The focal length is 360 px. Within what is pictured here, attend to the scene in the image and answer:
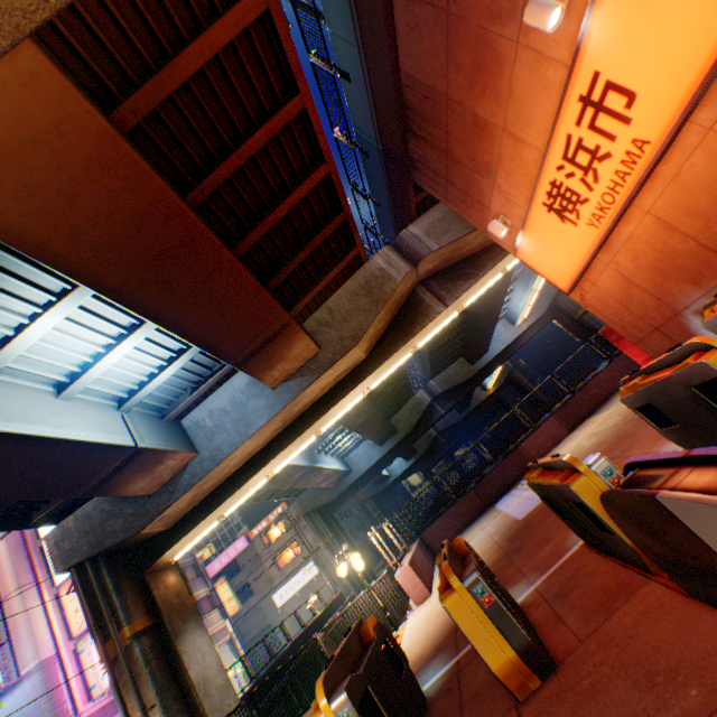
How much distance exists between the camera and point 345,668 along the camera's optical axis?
415 centimetres

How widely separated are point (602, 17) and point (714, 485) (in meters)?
5.48

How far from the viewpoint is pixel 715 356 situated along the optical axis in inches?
146

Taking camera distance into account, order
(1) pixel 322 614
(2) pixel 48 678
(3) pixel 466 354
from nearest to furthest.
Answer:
(2) pixel 48 678, (1) pixel 322 614, (3) pixel 466 354

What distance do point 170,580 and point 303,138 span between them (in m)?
15.4

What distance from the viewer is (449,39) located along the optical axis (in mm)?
6473

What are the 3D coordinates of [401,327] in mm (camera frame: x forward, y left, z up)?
(13492, -1623, 1159)

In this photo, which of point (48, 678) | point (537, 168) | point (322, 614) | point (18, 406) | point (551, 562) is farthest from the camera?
point (322, 614)

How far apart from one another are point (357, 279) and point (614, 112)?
8730mm

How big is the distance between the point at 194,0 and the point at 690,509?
28.2 feet

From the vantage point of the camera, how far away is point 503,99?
644cm

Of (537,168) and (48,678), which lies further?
(48,678)

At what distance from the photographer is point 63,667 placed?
20.5 meters

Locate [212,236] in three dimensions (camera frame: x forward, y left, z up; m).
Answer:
(6.70, 2.73, 2.27)

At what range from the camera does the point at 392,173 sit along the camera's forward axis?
38.8 ft

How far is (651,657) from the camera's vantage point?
8.70 feet

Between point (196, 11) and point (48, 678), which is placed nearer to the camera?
point (196, 11)

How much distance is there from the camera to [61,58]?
5062 millimetres

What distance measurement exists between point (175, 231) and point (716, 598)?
25.4 feet

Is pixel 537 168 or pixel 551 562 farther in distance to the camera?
pixel 537 168

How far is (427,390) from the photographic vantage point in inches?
1320

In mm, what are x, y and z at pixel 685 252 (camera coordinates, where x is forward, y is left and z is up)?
(5727, -5217, 1691)

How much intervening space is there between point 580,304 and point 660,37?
5539 mm
